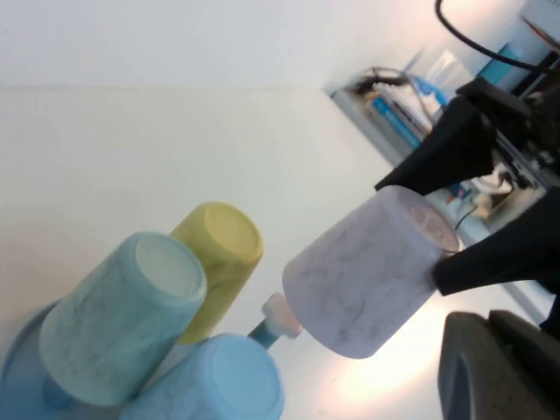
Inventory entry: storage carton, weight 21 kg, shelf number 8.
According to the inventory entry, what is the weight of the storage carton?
21 kg

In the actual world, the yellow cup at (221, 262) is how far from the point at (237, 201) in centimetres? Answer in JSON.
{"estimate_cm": 33.5}

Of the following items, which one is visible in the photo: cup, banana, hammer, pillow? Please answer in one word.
Cup

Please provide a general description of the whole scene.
A black robotic gripper holds a pale lavender cup above a light-coloured surface. Teal, yellow and blue cups are grouped at the lower left, near a bare peg. Assorted items lie blurred in the background at the upper right.

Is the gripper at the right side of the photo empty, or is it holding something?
It is holding something.

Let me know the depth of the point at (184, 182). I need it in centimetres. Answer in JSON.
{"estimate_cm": 64.4}

